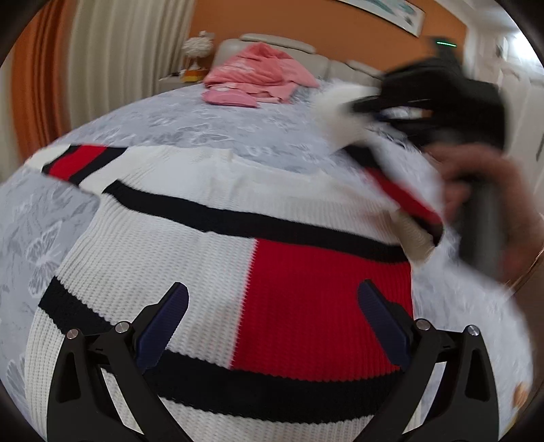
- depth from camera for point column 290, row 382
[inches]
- The camera is 6 inches from point column 290, row 382.
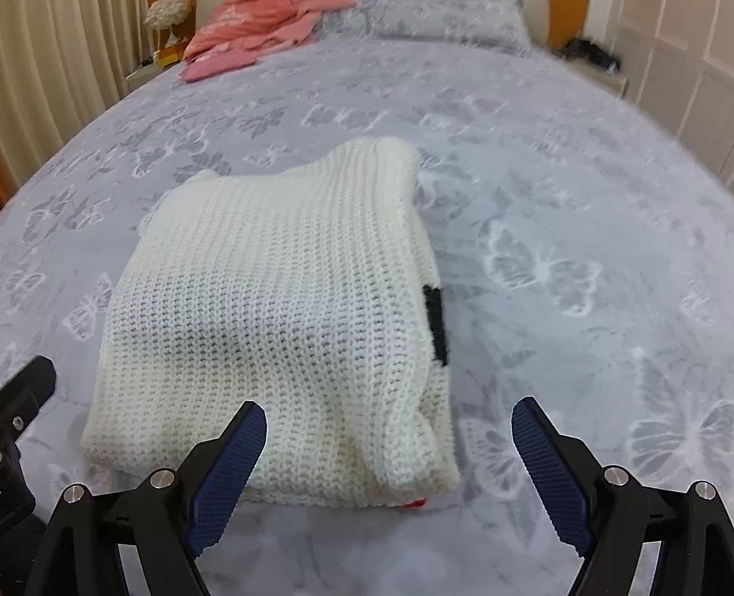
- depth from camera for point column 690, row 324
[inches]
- The camera is 9 inches from point column 690, row 324.
